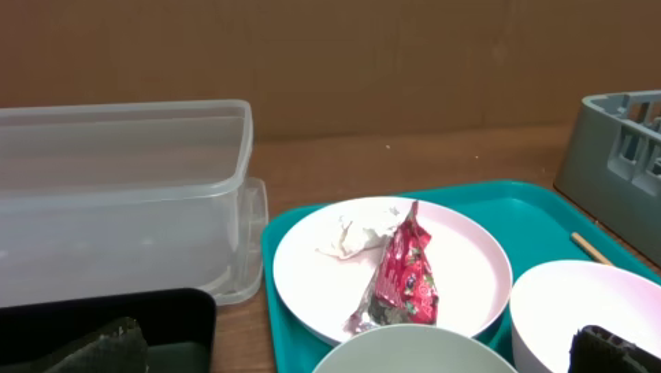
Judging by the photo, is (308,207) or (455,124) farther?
(455,124)

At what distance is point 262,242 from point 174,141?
0.143m

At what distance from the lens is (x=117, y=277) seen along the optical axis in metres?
0.329

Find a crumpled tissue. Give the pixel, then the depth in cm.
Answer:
(352, 235), 37.4 cm

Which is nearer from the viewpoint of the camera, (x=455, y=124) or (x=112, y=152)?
(x=112, y=152)

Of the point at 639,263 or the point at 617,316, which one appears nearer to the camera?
the point at 617,316

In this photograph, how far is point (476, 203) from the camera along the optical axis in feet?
1.522

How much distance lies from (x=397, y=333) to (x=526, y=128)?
1.647 feet

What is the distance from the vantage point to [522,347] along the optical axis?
0.252 metres

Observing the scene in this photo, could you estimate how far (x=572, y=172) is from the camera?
47.0 centimetres

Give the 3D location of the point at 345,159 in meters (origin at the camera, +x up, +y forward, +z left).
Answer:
(0.034, 0.571, -0.020)

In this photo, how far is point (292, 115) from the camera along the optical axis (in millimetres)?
609

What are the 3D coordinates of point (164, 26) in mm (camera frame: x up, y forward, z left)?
(189, 537, 195)

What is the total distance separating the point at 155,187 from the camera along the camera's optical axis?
470mm

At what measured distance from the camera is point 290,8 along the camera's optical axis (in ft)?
1.778

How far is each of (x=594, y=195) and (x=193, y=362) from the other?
0.405 meters

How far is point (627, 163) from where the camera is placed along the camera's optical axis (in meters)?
0.403

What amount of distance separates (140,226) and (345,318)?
0.503 feet
